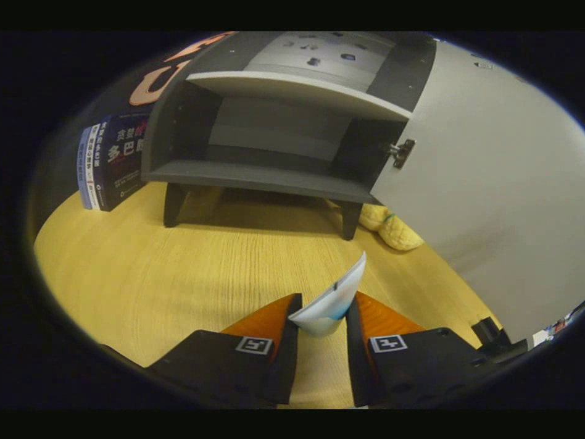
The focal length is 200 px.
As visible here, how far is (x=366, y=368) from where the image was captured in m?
0.06

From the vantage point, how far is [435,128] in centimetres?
21.8

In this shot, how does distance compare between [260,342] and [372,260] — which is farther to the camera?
[372,260]

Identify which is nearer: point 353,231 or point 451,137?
point 451,137

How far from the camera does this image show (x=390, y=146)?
0.32 meters

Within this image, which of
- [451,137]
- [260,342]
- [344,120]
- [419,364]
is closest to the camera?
[419,364]

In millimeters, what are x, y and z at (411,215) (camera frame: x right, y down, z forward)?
(172, -8, 259)

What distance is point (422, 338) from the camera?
58 mm

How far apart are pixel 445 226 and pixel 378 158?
0.23 meters

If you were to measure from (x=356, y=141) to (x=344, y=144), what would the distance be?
7.5cm

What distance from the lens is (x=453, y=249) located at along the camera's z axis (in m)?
0.18

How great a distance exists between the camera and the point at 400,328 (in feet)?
0.25

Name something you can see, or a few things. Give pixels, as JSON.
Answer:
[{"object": "cabinet", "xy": [268, 121]}, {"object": "small white-and-blue packet", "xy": [331, 301]}]

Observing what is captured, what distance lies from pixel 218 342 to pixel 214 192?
16.35 inches

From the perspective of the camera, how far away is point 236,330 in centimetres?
9.0

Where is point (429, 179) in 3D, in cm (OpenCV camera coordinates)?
(18.8, -6.7, 23.0)

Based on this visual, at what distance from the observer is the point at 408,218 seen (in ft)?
0.86

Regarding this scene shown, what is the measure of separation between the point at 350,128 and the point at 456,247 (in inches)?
18.87
